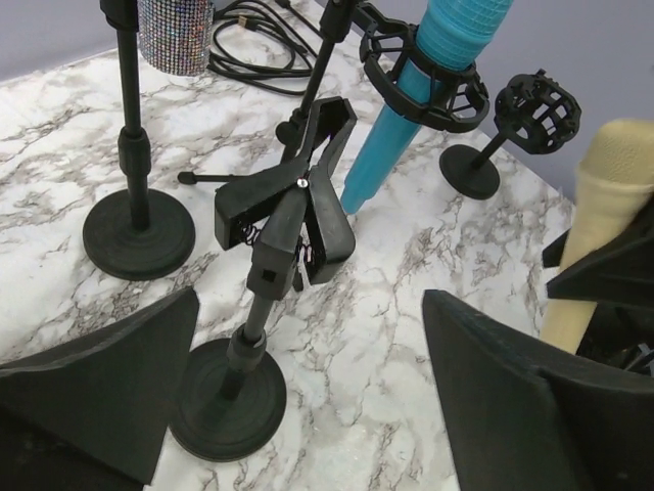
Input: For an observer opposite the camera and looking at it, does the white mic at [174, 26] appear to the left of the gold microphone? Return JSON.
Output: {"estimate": "no"}
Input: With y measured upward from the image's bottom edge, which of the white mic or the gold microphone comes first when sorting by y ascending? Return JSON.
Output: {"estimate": "the gold microphone"}
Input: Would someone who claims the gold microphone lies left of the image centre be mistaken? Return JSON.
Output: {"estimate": "yes"}
